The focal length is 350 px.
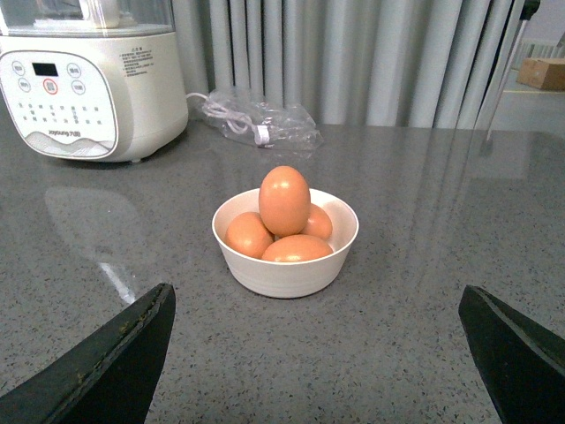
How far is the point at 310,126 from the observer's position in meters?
0.571

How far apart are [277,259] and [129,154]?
33.0 cm

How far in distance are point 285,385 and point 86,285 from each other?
18.5 cm

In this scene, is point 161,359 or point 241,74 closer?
point 161,359

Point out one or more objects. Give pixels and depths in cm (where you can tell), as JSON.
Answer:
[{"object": "cable", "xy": [262, 136]}, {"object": "white bowl", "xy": [284, 266], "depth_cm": 24.0}, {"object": "top egg", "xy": [284, 200], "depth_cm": 26.9}]

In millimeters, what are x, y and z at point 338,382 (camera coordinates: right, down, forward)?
(34, 102, 215)

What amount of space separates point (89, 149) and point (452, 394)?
0.476 metres

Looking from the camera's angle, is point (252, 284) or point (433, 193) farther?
point (433, 193)

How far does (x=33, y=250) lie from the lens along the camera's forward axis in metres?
0.327

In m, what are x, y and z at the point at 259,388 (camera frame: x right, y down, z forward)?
(-0.015, 0.104, 0.212)

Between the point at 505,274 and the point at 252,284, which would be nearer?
the point at 252,284

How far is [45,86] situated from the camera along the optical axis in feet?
1.387

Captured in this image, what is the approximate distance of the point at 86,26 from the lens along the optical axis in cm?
42.7

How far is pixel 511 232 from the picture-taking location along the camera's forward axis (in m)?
0.361

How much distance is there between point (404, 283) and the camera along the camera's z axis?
0.293 metres

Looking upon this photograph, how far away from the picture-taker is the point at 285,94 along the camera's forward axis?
2.252 ft

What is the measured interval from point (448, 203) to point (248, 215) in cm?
25.2

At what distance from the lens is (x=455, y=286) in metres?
0.290
